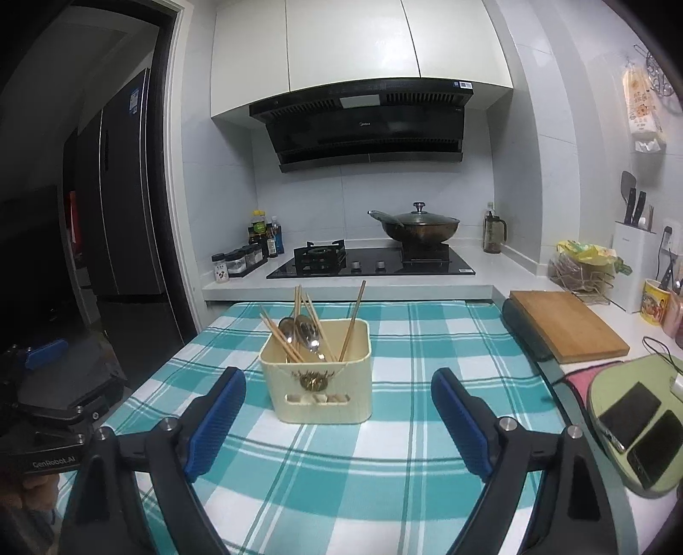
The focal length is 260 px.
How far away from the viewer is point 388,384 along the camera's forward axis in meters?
0.461

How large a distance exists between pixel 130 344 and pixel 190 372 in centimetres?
104.1

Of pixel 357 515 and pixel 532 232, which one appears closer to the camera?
pixel 357 515

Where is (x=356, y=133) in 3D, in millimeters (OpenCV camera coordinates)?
(83, -713, 1000)

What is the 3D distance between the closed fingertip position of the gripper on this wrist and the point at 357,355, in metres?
0.329

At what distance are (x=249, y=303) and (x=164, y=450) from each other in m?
0.859

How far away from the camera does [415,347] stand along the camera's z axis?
56.5cm

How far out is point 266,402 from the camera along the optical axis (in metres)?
0.439

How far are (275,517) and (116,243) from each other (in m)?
1.312

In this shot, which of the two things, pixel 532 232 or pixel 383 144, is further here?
pixel 383 144

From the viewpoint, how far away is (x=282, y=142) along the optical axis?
1.058 meters

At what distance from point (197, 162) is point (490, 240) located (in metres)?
1.324

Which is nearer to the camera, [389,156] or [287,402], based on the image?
[287,402]

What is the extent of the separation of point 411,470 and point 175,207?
0.991m

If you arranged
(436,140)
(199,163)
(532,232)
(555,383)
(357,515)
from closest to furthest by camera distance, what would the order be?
1. (357,515)
2. (555,383)
3. (532,232)
4. (199,163)
5. (436,140)

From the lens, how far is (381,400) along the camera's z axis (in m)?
0.425

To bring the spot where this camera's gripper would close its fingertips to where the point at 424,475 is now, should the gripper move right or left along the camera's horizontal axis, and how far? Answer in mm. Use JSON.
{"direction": "right", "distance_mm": 114}

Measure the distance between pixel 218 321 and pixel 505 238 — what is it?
1.234 metres

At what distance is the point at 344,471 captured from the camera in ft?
0.980

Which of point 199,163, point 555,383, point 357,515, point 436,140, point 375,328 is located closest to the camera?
point 357,515

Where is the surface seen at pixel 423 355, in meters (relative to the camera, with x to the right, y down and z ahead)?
(0.184, 0.129, 0.530)

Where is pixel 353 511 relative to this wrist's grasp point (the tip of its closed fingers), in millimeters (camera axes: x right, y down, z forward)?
(18, 225, 108)

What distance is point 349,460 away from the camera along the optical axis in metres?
0.315

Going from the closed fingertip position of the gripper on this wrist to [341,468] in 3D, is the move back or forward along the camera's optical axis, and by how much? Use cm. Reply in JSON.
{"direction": "forward", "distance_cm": 17.4}

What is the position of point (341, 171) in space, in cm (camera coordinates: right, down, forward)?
(2.2, -62.7, 122.6)

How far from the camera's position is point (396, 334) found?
627 mm

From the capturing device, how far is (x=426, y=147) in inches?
39.80
